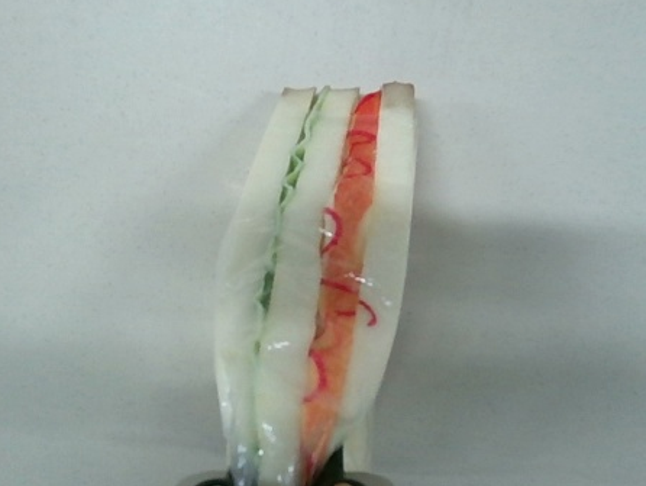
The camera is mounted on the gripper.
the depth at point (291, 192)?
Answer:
approximately 15.0 cm
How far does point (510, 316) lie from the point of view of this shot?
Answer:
approximately 22.1 cm
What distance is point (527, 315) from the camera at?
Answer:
approximately 22.0 cm
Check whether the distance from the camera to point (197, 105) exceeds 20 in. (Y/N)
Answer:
N
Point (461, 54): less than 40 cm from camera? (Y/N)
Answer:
Y
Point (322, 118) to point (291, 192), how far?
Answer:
approximately 3.8 cm
